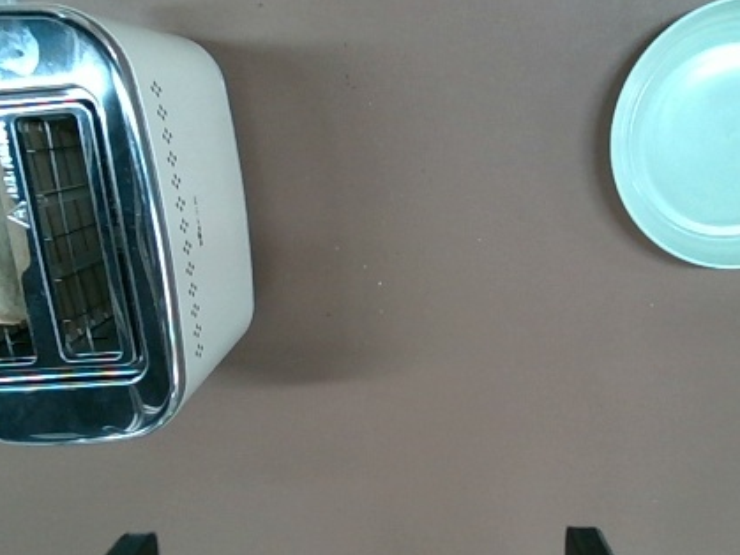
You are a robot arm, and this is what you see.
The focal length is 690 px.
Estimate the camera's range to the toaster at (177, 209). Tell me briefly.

That's 0.410 m.

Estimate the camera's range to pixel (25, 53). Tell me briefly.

That's 0.363 m.

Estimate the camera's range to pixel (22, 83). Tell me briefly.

That's 0.367 m.

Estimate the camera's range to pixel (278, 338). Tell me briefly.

That's 0.589 m.

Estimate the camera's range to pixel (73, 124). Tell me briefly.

That's 0.391 m.

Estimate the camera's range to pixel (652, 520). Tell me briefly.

That's 0.597 m.

